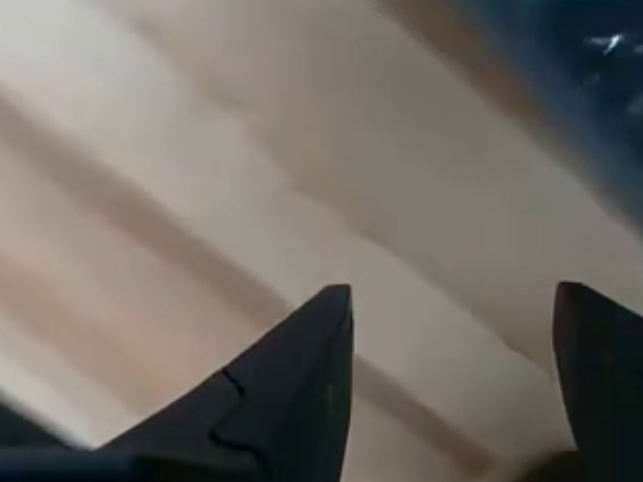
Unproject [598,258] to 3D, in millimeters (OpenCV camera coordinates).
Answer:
(83, 5, 194)

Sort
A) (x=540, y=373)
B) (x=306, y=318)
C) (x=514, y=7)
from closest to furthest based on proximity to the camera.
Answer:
1. (x=306, y=318)
2. (x=514, y=7)
3. (x=540, y=373)

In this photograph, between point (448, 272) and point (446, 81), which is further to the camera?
point (448, 272)

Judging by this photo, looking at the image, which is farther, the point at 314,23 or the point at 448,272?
the point at 448,272

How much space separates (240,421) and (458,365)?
15.9 centimetres

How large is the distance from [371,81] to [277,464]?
5.38 inches

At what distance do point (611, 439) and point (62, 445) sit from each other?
200 millimetres

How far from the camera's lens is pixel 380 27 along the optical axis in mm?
176

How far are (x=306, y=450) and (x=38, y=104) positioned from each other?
6.29 inches

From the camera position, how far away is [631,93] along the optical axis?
0.166 metres

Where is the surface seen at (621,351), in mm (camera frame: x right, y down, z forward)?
(36, 13, 79)

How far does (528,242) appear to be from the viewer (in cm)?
19.5

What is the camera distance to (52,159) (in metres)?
0.204

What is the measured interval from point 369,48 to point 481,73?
3.1cm

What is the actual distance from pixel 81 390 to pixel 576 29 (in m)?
0.192

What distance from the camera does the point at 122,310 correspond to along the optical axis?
22.2 cm

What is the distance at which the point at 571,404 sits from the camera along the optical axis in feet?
0.318

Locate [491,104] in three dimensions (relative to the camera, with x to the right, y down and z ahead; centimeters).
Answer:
(4.7, -3.8, 18.0)

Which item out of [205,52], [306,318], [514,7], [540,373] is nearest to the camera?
[306,318]

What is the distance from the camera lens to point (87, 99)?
195 millimetres

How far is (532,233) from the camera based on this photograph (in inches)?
7.61

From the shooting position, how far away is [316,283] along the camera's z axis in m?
0.209

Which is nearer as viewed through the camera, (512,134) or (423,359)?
(512,134)
